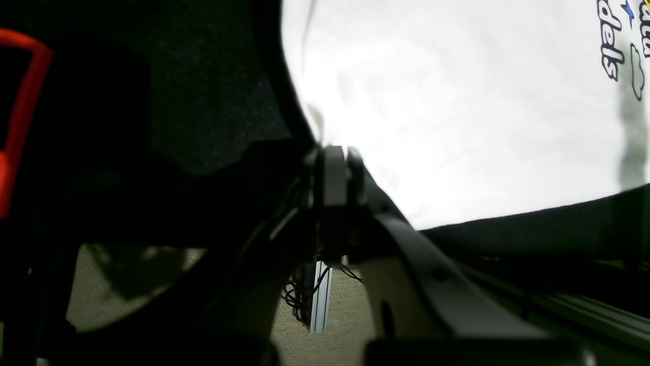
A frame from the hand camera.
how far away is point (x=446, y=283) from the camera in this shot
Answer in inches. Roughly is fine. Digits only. 2
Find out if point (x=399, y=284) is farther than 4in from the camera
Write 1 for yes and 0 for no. 0
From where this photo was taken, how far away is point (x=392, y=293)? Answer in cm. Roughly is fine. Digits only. 7
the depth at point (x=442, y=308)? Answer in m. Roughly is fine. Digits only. 0.05
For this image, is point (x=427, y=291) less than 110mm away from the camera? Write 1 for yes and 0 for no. 1
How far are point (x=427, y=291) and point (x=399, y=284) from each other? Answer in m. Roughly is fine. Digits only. 0.01
